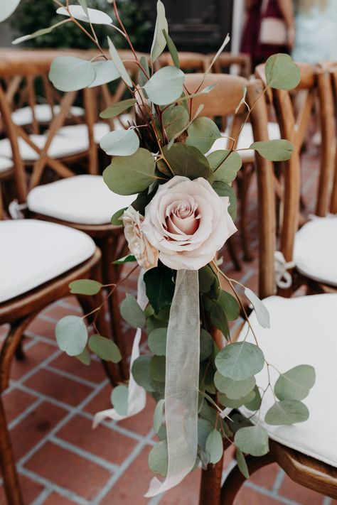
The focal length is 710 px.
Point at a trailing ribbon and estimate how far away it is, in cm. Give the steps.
Location: (181, 381)
Edges: (175, 485), (188, 270)
Span in the image = sqrt((188 - 175)**2 + (485 - 270)**2) = 215 px
True span ~ 27.8 cm
Depth = focal length * true span / span in the image = 710 * 27.8 / 215 = 91.8 cm
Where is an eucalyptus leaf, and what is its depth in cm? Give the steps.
Location: (86, 15)
Edges: (57, 8), (111, 20)
Span in the image = sqrt((111 - 57)**2 + (20 - 8)**2) = 55 px
True span ~ 6.4 cm
Depth = focal length * true span / span in the image = 710 * 6.4 / 55 = 82.6 cm
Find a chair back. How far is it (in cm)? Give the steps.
Location: (296, 133)
Edges: (290, 260), (308, 65)
Span in the image = sqrt((308 - 290)**2 + (260 - 65)**2) = 196 px
True span ~ 45.5 cm
Depth = focal length * true span / span in the image = 710 * 45.5 / 196 = 164.8 cm
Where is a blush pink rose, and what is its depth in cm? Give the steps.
Location: (187, 223)
Edges: (185, 268), (189, 179)
Span in the image = sqrt((189 - 185)**2 + (268 - 179)**2) = 89 px
True span ~ 10.1 cm
Depth = focal length * true span / span in the image = 710 * 10.1 / 89 = 80.6 cm
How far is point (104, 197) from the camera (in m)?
1.878
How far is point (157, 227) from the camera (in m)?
0.792
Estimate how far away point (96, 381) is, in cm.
194.7
